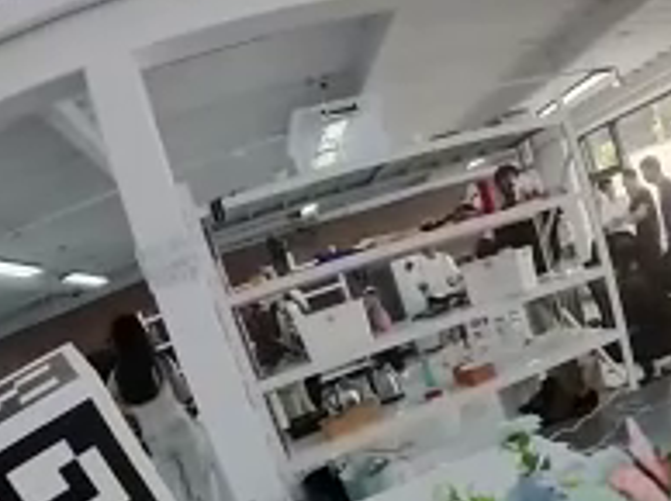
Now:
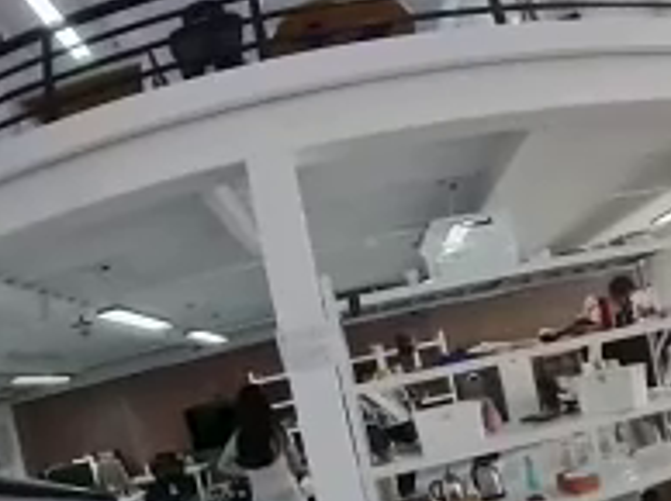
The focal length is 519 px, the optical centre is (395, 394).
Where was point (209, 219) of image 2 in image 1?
[58, 143]
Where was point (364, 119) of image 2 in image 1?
[211, 9]
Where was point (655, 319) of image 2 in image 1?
[539, 200]
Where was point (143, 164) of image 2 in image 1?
out of view
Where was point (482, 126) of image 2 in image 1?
[342, 8]
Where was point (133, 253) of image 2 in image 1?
out of view
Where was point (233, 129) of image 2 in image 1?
[70, 36]
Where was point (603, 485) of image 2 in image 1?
[500, 373]
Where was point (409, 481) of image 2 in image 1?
[306, 396]
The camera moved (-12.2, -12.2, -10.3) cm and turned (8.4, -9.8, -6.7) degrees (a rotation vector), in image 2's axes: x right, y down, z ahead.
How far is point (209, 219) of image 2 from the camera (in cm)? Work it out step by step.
Same point in image 1: (58, 143)
Lens distortion: too large to triangulate
Depth ≈ 358.3 cm
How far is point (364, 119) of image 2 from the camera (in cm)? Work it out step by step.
Same point in image 1: (211, 9)
Lens distortion: too large to triangulate
Depth ≈ 238.7 cm
